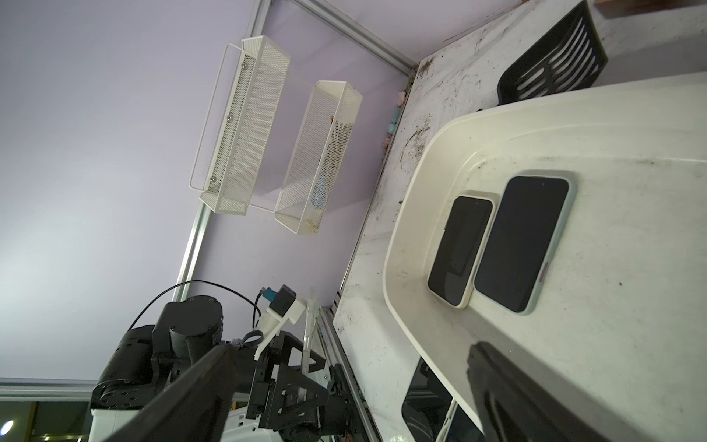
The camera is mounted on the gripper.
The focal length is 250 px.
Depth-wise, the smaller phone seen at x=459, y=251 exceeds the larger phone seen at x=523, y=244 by eight centimetres.
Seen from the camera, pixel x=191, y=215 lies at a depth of sixty-two centimetres.
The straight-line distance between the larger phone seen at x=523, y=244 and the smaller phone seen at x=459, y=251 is nine centimetres.
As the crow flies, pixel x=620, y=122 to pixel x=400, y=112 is fifty-six centimetres.
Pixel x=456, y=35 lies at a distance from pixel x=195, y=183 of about sixty-seven centimetres.
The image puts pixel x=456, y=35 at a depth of fifty-four centimetres.
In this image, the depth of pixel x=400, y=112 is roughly seventy-three centimetres.
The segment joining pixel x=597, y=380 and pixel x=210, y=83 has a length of seventy-seven centimetres.
